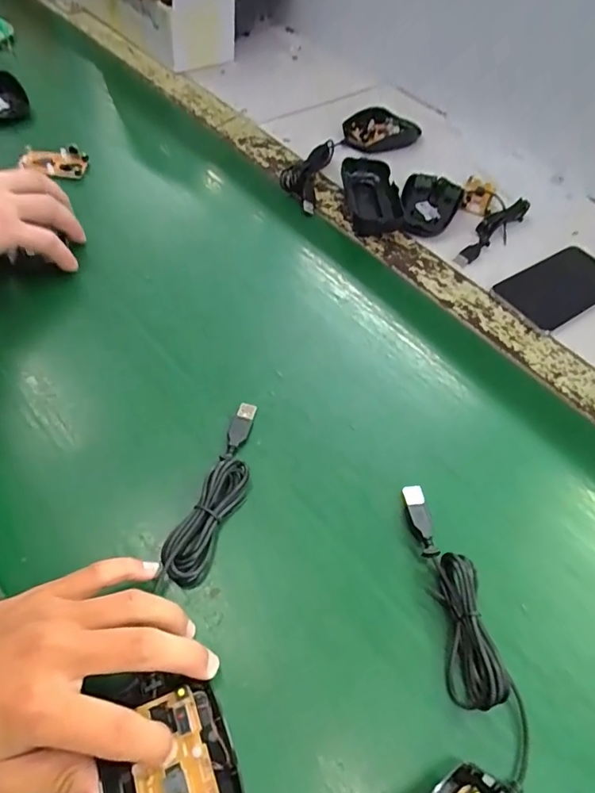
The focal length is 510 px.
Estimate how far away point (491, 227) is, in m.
0.531
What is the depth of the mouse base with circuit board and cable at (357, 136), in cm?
59.0
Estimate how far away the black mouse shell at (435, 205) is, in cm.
55.0
